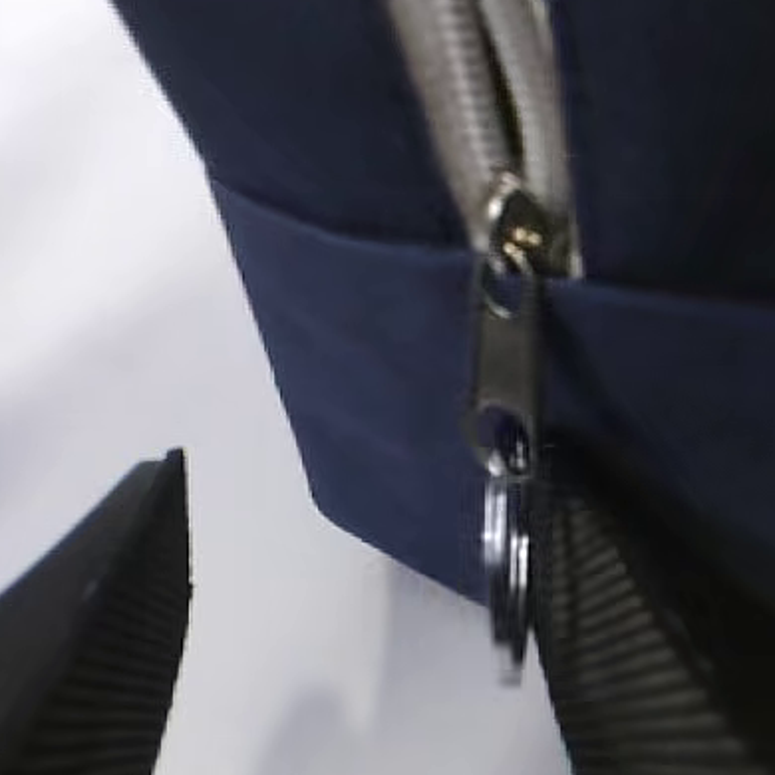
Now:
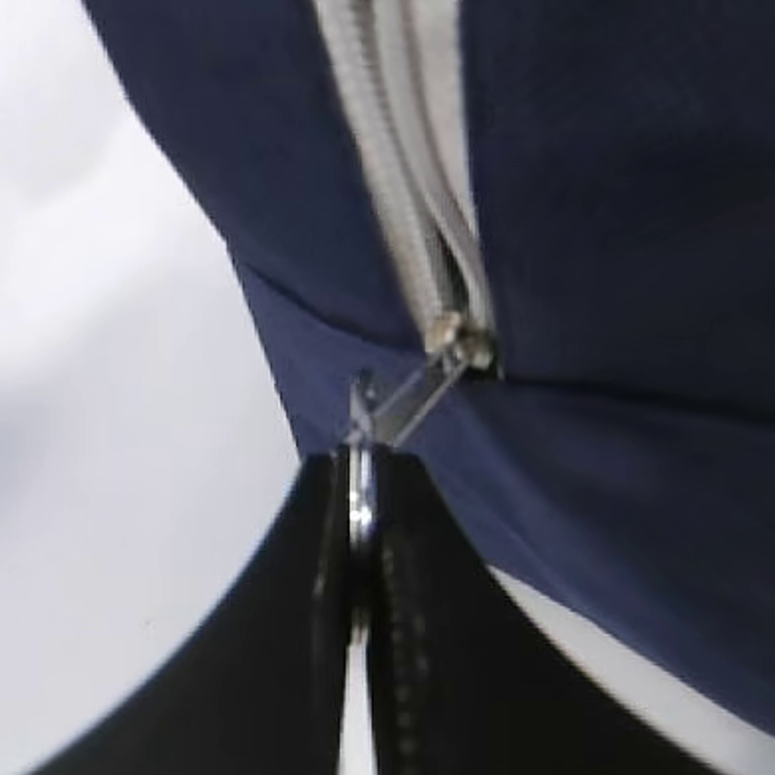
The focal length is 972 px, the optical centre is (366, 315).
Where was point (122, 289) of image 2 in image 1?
[135, 306]
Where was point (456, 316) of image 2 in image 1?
[508, 180]
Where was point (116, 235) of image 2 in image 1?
[136, 252]
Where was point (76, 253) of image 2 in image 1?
[91, 271]
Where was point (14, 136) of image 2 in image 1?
[43, 158]
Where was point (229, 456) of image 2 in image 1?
[237, 488]
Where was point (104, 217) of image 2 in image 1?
[126, 235]
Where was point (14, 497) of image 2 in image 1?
out of view
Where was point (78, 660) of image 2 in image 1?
hidden
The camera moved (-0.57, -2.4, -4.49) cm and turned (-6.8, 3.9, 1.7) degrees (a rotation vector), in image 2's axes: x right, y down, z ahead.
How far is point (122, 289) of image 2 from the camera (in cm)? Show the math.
In image 1: (135, 306)
Lens distortion: small
With the camera's turn undone = (135, 306) rotated by (6.8, -3.9, -1.7) degrees = (60, 197)
Parallax in y = 197 − 289 = -92 px
Pixels from centre = 197 − 315 = -118 px
Depth = (focal length × move down − pixels from centre × move ahead) / parallax = (972 × (-2.4) − (-118) × (-4.49)) / (-92) = (-2332.8 − 529.82) / (-92) = -2862.62 / (-92) = 31.1 cm
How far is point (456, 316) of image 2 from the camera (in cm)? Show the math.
In image 1: (508, 180)
Lens distortion: small
With the camera's turn undone = (508, 180) rotated by (6.8, -3.9, -1.7) degrees = (438, 58)
Parallax in y = 58 − 316 = -258 px
Pixels from centre = 58 − 315 = -257 px
Depth = (focal length × move down − pixels from centre × move ahead) / parallax = (972 × (-2.4) − (-257) × (-4.49)) / (-258) = (-2332.8 − 1153.93) / (-258) = -3486.73 / (-258) = 13.5 cm
